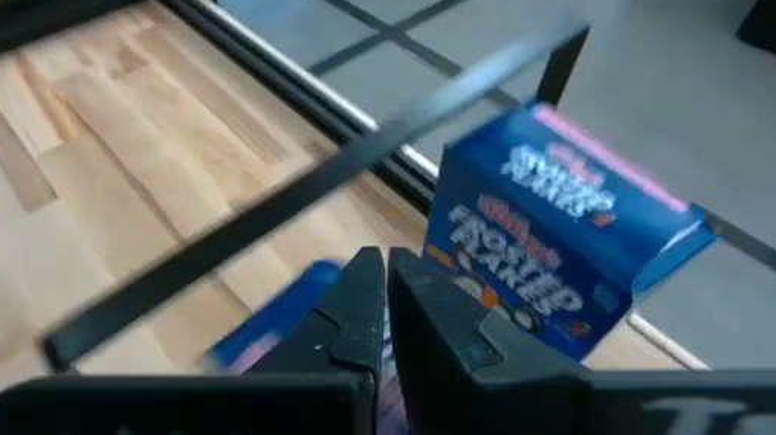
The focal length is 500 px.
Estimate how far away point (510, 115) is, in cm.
16.7
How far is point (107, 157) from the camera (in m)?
0.385
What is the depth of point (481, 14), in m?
2.147
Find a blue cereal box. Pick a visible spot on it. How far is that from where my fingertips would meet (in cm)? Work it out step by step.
Where the fingertips would meet: at (393, 277), depth: about 10.9 cm
Blue cereal box: at (561, 232), depth: about 14.2 cm
Forward = object depth - fingertip depth = 14.2 - 10.9 = 3.3 cm
Right of the fingertips: about 5.1 cm
Down from the fingertips: about -0.7 cm
Distance = sqrt(forward^2 + right^2 + down^2) = sqrt(3.3^2 + 5.1^2 + (-0.7)^2) = 6.1 cm
